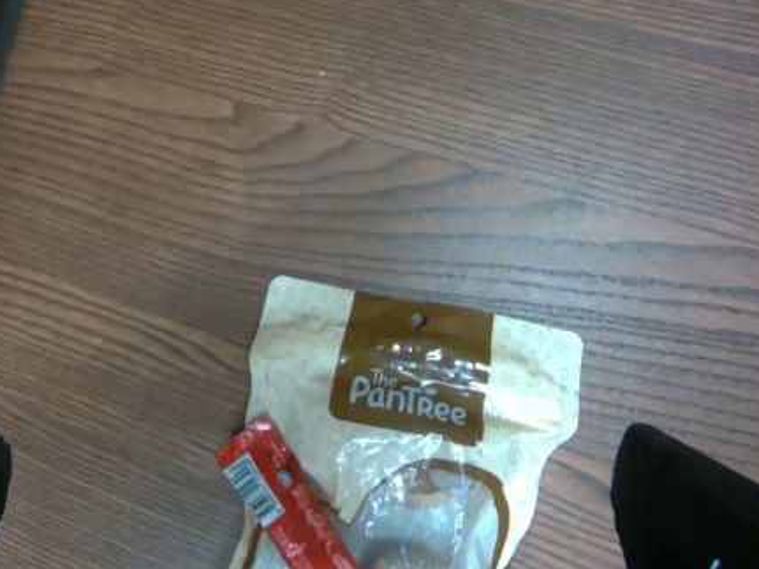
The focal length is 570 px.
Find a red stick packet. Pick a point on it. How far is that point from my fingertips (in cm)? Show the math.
Where the fingertips would meet: at (295, 457), depth: about 9.5 cm
Red stick packet: at (257, 462), depth: about 27.8 cm
Forward = object depth - fingertip depth = 27.8 - 9.5 = 18.3 cm
Right of the fingertips: about -2.0 cm
Down from the fingertips: about 6.7 cm
Total distance = sqrt(forward^2 + right^2 + down^2) = sqrt(18.3^2 + (-2.0)^2 + 6.7^2) = 19.6 cm
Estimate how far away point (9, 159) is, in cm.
33.1
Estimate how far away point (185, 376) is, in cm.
30.4
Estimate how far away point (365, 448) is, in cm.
26.6
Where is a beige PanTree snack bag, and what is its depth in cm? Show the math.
Location: (414, 393)
Edge pixels: (249, 410), (544, 461)
Apparent size = sqrt((544 - 249)^2 + (461 - 410)^2) = 299 px
Real size: about 14.5 cm
Depth = focal length * real size / apparent size = 570 * 14.5 / 299 = 27.6 cm
